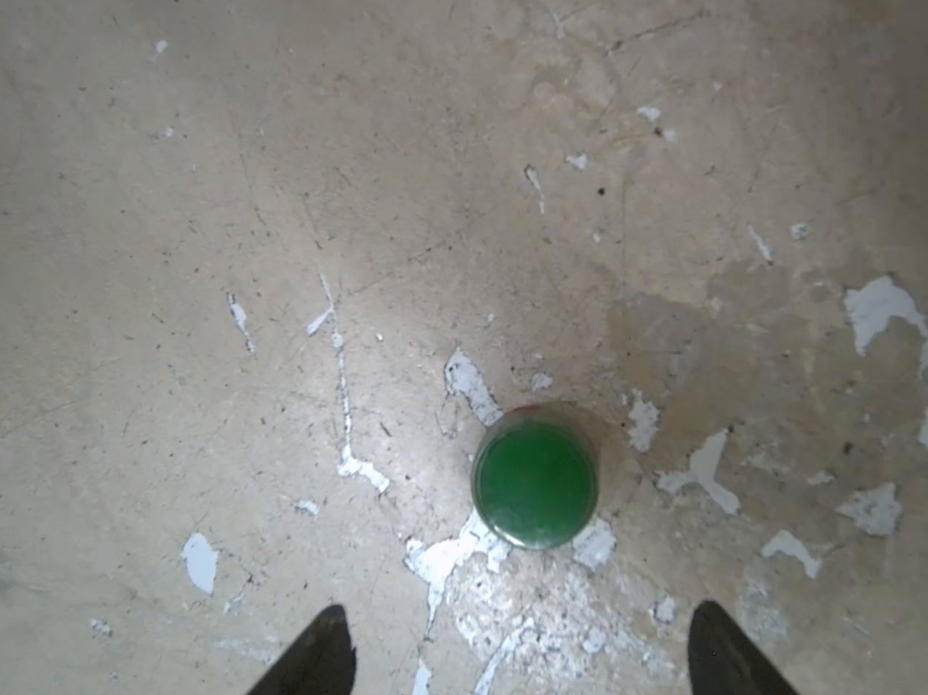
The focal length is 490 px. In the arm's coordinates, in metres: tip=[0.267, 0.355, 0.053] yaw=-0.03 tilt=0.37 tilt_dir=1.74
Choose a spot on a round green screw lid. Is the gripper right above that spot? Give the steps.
Round green screw lid: at (537, 476)
Going straight down, the gripper lands at: (530, 550)
Gap right in the image: about 0.001 m
Gap up in the image: about 0.018 m
Image right, in the arm's axes = (cos(yaw), sin(yaw)) = (cos(-0.03), sin(-0.03)) = (1.000, -0.030)
Image up, in the arm's axes = (-sin(yaw), cos(yaw)) = (0.030, 1.000)
Move = gap right * image right + gap up * image up = 0.001 * (1.000, -0.030) + 0.018 * (0.030, 1.000) = (0.002, 0.018) m
Target = tip + move = (0.267, 0.355) + (0.002, 0.018) = (0.269, 0.373) m
Distance to move = sqrt(0.002^2 + 0.018^2) = 0.018 m
Lined up (within 0.02 m)? 0.018 < 0.02, so yes
